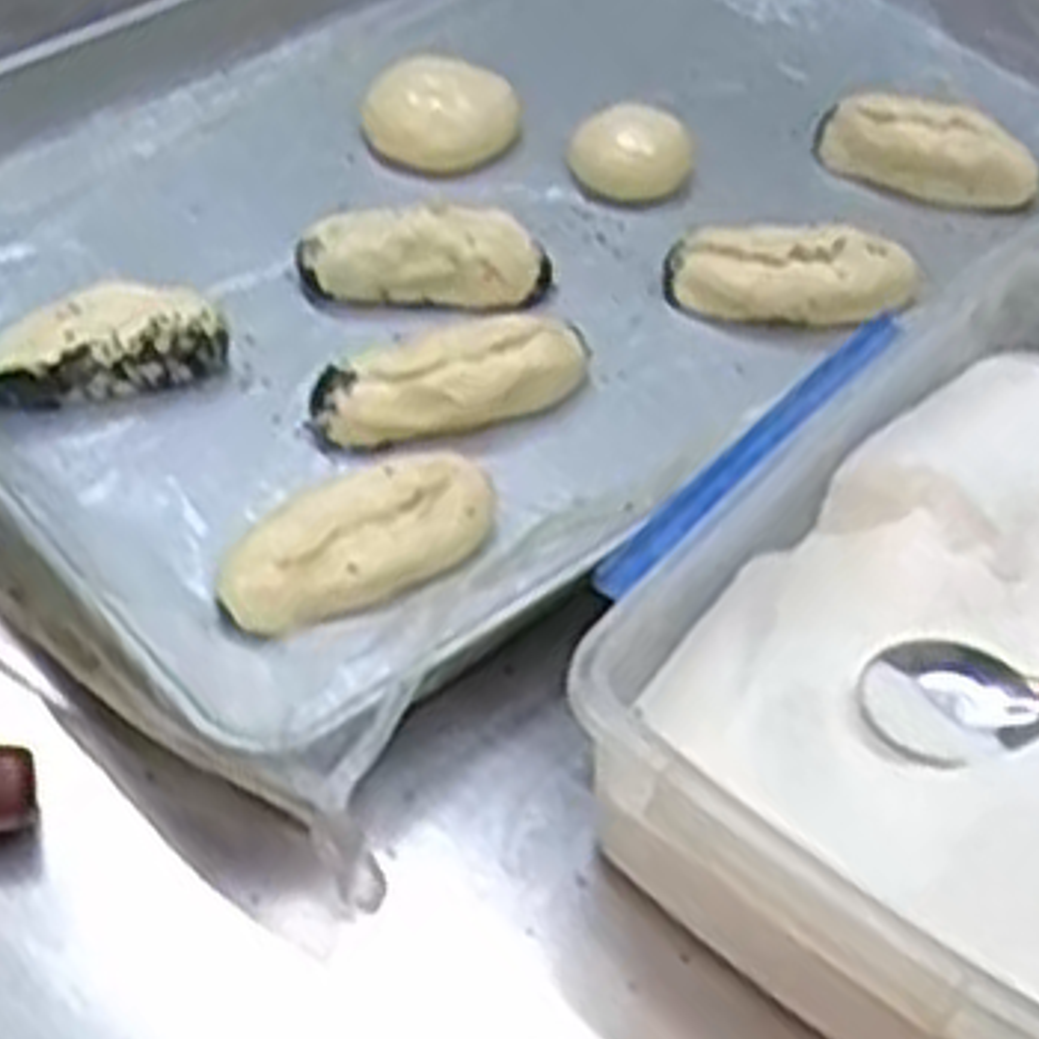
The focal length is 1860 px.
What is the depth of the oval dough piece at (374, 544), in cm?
71.4
